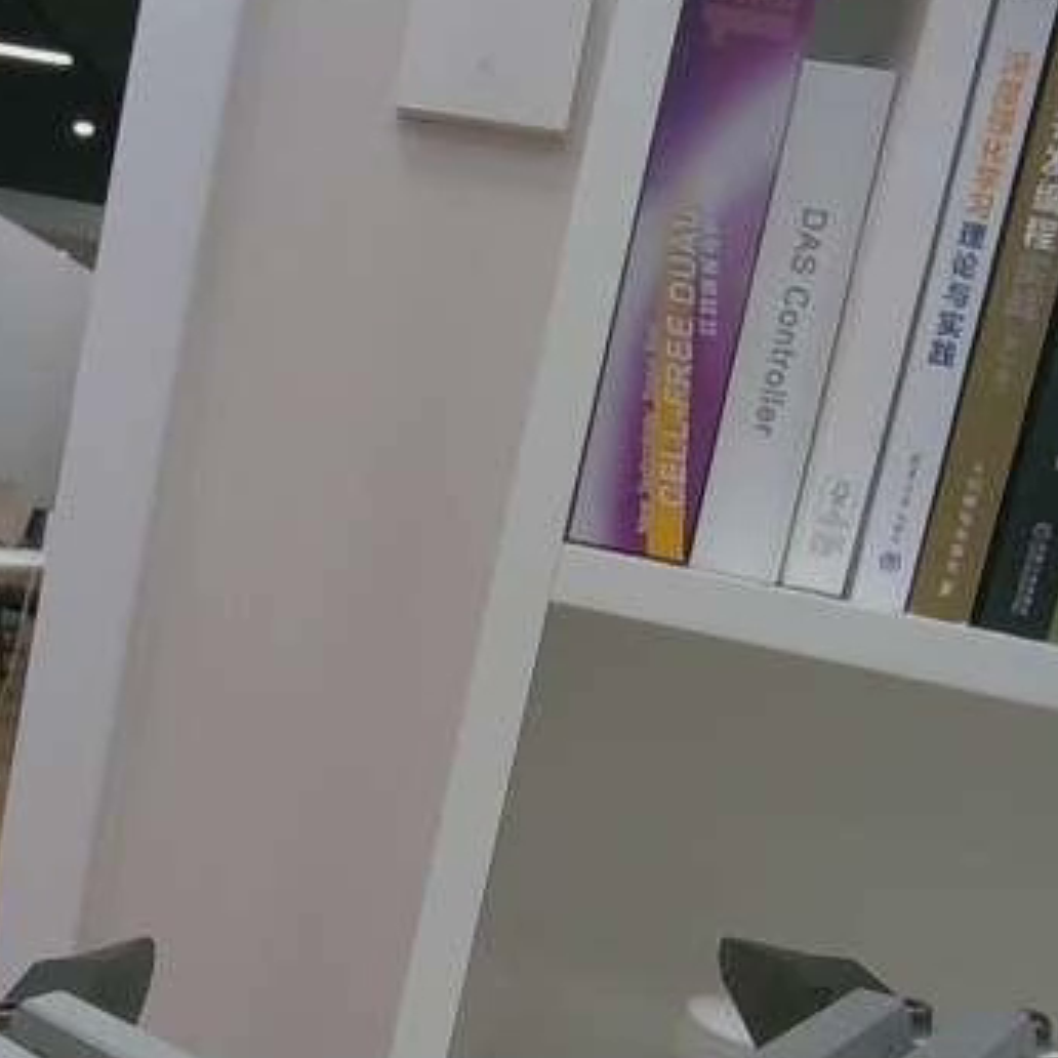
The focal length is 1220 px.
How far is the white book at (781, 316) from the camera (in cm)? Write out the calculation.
Physical size ≈ 3.0 cm
Opposite edges: (749, 309), (839, 329)
Apparent size = √((839 − 749)² + (329 − 309)²) = 92 px
Distance from the camera = focal length × physical size / apparent size = 1220 × 3.0 / 92 = 39.8 cm
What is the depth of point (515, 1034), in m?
0.63
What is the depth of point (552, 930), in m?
0.62
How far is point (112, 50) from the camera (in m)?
5.82
